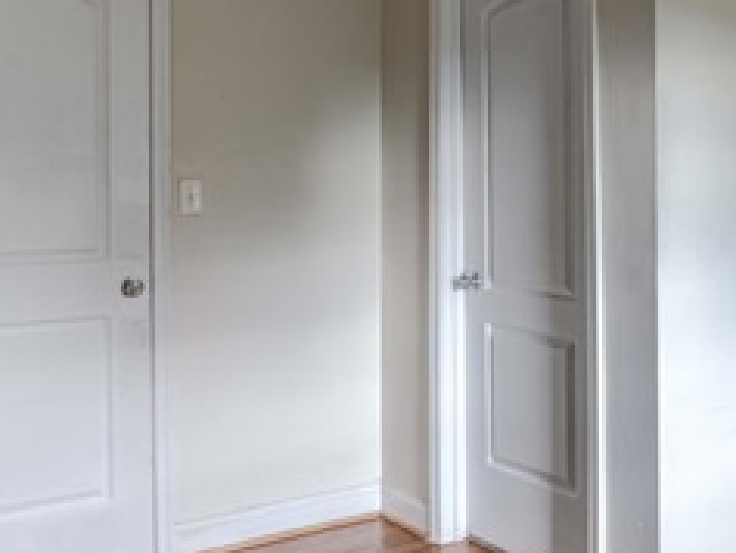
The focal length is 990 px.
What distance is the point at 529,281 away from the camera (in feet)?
10.1

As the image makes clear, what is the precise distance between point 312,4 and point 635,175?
1473 millimetres

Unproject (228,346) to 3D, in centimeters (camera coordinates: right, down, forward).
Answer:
(-45, 23, 343)

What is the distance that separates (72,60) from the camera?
10.2ft

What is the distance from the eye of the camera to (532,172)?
303 cm

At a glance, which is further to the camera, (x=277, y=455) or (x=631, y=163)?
(x=277, y=455)

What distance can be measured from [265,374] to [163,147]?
84cm

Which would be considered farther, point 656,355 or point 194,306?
point 194,306

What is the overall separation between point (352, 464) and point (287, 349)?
51 centimetres

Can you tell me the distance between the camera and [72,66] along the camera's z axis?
3.12m

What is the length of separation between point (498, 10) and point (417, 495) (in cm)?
169

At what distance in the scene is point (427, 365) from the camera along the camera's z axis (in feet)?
11.3

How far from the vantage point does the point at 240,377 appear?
11.3ft

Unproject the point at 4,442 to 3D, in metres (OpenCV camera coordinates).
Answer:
(-1.05, 0.48, 3.11)

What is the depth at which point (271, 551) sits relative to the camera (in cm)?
342

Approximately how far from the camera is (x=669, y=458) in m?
2.57

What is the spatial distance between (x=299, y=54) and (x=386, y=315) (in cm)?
99

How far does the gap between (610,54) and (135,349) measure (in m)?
1.74

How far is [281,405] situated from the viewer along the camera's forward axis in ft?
11.6

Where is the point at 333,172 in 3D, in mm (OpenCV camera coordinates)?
(-110, -378, 3573)

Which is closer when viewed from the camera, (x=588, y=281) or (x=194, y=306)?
(x=588, y=281)
